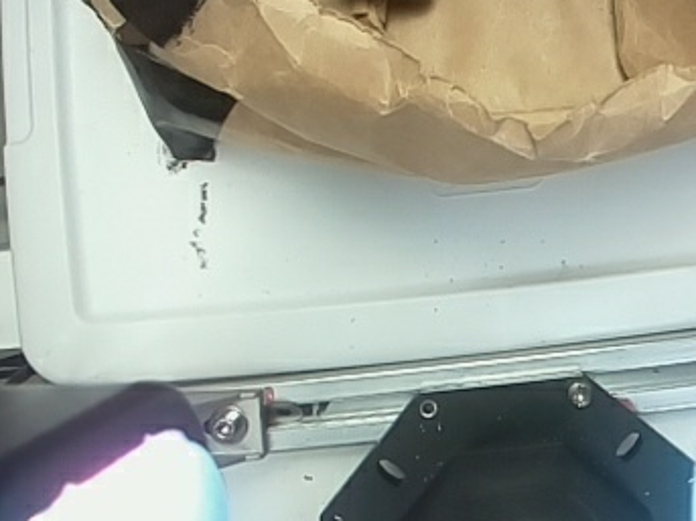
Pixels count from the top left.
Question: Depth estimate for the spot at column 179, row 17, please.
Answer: 17.2 cm.

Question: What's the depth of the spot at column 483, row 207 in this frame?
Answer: 27.7 cm.

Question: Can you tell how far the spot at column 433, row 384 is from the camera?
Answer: 27.8 cm.

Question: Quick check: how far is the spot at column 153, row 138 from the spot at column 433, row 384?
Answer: 15.9 cm.

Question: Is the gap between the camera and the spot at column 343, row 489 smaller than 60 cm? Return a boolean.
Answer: True

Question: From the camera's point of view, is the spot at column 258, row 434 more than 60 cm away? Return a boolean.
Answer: False

